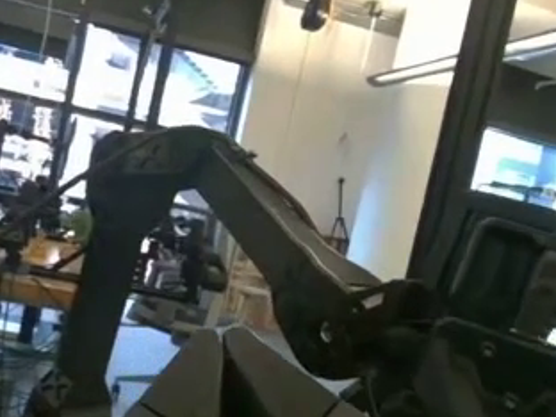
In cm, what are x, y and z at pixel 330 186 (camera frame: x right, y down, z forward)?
(39.9, -17.2, 483.5)

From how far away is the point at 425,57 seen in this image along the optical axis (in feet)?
15.333

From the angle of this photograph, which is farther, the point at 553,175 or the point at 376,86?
the point at 553,175

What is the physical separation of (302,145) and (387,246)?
1.039 metres

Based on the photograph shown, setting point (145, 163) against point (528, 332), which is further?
point (145, 163)

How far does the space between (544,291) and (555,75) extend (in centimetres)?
574.1

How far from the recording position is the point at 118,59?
4299 mm

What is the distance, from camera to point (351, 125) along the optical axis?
4.873 meters

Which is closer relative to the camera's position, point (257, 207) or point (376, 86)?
point (257, 207)

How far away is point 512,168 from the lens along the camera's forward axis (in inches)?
209.55

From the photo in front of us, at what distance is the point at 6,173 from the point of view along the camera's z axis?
153.77 inches

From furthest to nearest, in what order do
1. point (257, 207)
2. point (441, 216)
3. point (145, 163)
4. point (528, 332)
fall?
1. point (441, 216)
2. point (145, 163)
3. point (257, 207)
4. point (528, 332)

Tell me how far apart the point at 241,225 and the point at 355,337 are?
4.73 inches

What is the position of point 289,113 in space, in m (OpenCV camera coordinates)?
(0.069, -0.753, 4.748)

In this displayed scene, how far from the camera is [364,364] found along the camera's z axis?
1.057 ft

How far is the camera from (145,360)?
10.837ft

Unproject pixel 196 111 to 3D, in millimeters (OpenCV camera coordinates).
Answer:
(-664, -780, 4669)

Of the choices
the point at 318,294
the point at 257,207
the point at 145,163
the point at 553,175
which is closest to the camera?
the point at 318,294

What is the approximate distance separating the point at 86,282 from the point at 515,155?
531.0cm

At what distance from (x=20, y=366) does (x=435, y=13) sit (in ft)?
12.710

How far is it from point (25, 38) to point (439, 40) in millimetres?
3049

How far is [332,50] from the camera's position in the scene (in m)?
4.834

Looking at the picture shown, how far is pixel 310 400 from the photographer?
75 mm
